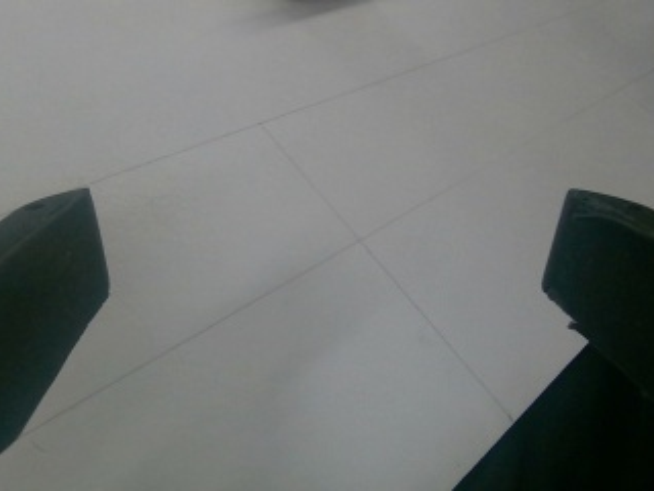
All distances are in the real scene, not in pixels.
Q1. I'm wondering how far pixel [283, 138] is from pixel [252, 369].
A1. ~135 millimeters

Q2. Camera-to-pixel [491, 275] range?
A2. 241 millimeters or so.

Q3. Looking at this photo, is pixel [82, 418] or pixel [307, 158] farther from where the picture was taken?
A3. Pixel [307, 158] is further.

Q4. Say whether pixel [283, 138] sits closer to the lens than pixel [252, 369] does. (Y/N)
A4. N

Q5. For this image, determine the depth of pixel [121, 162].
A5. Pixel [121, 162] sits about 215 millimeters away.

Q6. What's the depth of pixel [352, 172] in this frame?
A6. Close to 254 millimeters.

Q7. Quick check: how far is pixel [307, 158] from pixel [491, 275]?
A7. Estimated: 118 millimeters.

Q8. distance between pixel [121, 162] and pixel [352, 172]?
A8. About 124 millimeters, straight-line.

